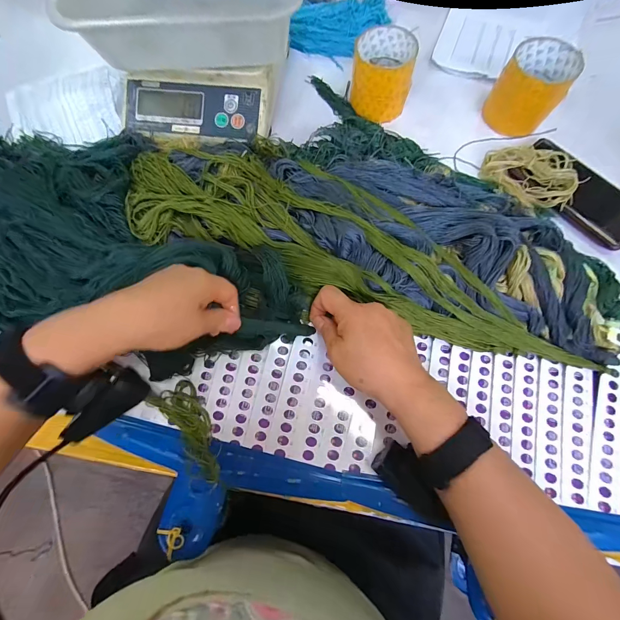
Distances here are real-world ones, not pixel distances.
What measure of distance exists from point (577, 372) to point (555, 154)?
0.275 m

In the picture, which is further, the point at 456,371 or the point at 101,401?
the point at 456,371

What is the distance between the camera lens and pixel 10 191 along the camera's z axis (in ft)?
1.124

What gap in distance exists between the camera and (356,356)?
29.3 cm

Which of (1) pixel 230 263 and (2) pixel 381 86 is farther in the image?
(2) pixel 381 86

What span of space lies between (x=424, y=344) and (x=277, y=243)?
20.0 centimetres

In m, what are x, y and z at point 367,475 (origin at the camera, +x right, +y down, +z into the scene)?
(0.058, 0.168, 0.325)

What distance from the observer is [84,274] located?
349mm

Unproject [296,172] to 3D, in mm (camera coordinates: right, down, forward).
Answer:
(-17, -164, 381)

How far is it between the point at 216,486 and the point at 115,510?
0.789m

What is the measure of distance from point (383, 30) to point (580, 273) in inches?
15.48

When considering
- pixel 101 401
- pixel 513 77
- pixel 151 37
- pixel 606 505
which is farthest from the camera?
pixel 513 77

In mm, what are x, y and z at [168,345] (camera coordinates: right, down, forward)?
(-118, 30, 266)

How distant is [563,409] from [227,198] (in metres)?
0.424

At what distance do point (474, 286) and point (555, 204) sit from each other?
0.590ft

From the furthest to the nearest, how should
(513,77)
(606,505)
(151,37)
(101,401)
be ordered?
(513,77) → (151,37) → (606,505) → (101,401)

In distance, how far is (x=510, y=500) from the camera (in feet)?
0.777

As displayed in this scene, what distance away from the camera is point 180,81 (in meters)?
0.427

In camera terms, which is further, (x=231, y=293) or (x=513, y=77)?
(x=513, y=77)

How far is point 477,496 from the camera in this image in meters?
0.248

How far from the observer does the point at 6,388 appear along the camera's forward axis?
0.700 feet

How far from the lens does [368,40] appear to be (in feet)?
1.419

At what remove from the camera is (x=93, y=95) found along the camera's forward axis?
479 millimetres
